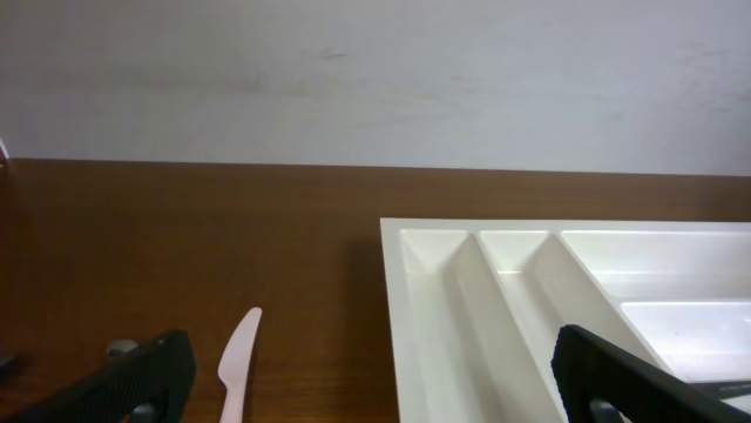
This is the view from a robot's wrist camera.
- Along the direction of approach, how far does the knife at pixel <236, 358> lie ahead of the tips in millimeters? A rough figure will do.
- 135 millimetres
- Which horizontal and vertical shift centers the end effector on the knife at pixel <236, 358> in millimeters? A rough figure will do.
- 105 millimetres left, 150 millimetres down
